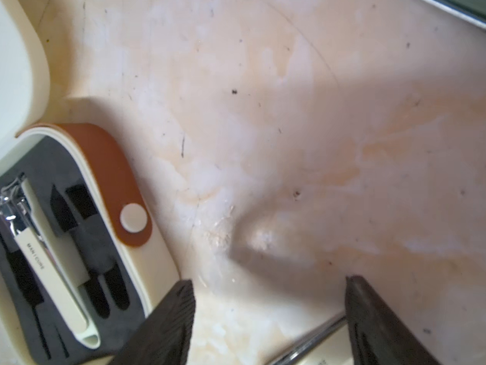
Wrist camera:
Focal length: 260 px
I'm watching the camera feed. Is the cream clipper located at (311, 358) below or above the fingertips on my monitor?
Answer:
In the picture, the cream clipper located at (311, 358) is below the fingertips.
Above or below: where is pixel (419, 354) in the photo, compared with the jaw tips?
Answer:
In the photo, pixel (419, 354) is below the jaw tips.
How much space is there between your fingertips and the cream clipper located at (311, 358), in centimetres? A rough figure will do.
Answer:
Close to 4 centimetres.
